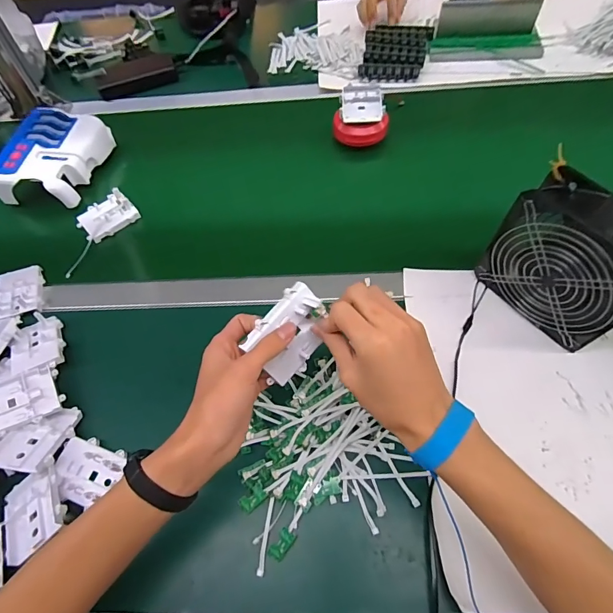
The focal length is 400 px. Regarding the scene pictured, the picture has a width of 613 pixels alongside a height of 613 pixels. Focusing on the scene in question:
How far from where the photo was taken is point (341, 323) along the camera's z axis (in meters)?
0.312

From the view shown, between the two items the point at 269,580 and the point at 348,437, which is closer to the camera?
the point at 269,580

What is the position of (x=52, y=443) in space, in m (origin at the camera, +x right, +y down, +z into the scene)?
(-0.280, 0.151, 0.408)

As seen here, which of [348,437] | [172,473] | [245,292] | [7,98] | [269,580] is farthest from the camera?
[7,98]

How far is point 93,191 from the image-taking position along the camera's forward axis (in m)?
0.656

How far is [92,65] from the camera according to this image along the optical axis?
33.15 inches

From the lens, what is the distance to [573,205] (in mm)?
400

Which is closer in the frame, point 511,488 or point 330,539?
point 511,488

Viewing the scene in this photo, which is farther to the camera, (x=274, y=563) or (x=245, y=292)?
(x=245, y=292)

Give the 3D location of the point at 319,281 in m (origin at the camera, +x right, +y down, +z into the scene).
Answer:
(0.016, -0.031, 0.539)

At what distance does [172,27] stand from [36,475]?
0.946m

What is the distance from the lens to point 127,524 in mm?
288

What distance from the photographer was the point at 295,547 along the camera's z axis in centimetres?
37.1

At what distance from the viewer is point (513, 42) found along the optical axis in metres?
0.792

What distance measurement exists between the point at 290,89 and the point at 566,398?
681 mm

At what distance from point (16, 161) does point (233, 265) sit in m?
0.365

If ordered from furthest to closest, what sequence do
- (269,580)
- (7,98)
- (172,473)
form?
1. (7,98)
2. (269,580)
3. (172,473)

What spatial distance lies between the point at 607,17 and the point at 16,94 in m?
1.069

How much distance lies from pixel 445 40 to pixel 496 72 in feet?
0.381

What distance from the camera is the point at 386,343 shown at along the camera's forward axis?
29.3 centimetres

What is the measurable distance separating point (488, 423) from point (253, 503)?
268 millimetres

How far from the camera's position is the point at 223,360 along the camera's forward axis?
1.108 feet

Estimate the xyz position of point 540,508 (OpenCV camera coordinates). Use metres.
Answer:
(0.170, 0.148, 0.286)
